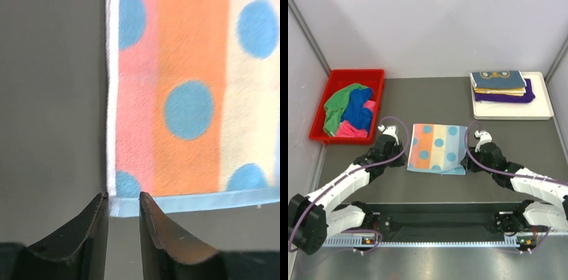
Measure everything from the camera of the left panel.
**Give the lateral move that would center the gripper on the towel @ (193,102). Round it. Don't use digits.**
Six centimetres right

**What is the depth gap between the gripper fingertips and the towel @ (193,102), along the approach direction only? Round it. Don't use digits.**
Ten centimetres

